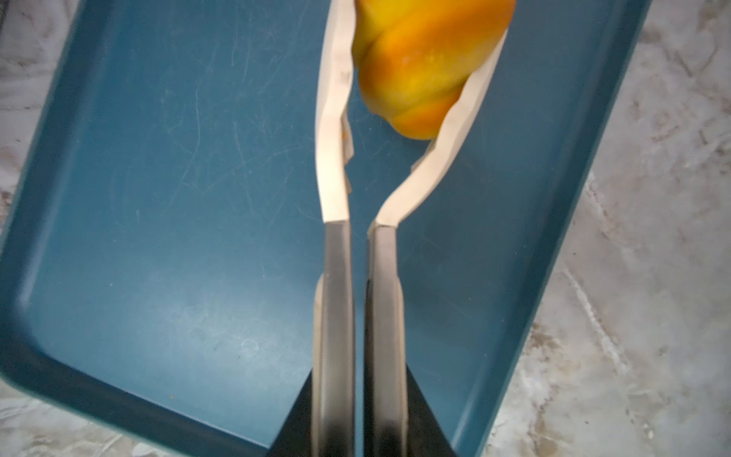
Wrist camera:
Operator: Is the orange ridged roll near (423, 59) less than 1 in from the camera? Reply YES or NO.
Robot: NO
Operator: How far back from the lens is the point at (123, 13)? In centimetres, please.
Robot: approx. 13.6 cm
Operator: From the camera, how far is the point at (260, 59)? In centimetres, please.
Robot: approx. 13.6 cm
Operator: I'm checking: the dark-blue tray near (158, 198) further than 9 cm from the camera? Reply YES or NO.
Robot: YES
